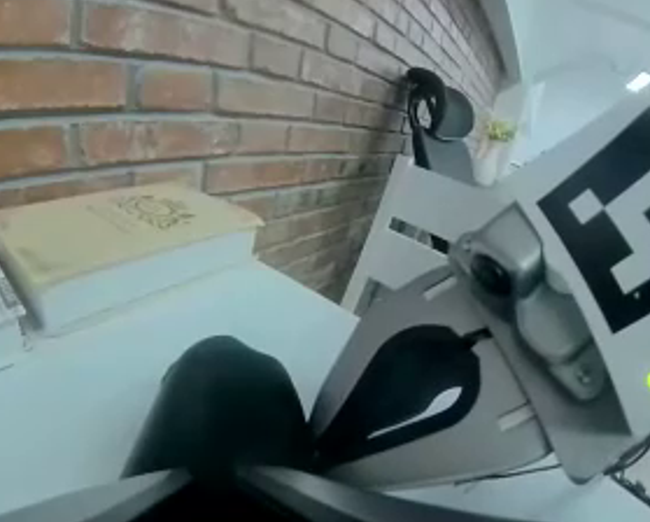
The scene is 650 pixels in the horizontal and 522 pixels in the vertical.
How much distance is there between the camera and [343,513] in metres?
0.076

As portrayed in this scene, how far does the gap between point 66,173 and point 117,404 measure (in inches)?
10.07

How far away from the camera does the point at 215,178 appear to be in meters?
0.483

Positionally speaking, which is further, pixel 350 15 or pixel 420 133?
pixel 420 133

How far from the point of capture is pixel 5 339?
14.3 centimetres

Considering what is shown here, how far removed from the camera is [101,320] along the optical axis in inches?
8.31

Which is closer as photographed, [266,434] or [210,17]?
[266,434]

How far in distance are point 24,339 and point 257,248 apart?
1.603ft

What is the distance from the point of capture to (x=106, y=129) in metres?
0.308

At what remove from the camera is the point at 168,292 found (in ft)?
0.868

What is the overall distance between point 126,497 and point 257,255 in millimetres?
595

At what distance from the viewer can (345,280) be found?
1.145 meters

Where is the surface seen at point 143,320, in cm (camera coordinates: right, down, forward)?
(-13.0, 4.3, 22.9)

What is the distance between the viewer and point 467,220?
2.100 feet

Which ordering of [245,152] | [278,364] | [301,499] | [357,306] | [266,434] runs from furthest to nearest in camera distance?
[357,306] → [245,152] → [278,364] → [266,434] → [301,499]

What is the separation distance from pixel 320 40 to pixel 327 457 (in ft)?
2.028

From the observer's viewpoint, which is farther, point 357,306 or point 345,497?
point 357,306

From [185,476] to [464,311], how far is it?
0.421 feet

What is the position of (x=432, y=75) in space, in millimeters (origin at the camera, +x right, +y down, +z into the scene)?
(265, -425, 819)

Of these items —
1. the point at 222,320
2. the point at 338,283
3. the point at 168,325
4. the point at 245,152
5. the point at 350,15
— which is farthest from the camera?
the point at 338,283

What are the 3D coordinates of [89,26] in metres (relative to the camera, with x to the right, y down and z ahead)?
(-0.199, -0.232, 0.252)

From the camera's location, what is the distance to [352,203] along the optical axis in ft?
3.081

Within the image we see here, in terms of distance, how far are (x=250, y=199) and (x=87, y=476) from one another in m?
0.494
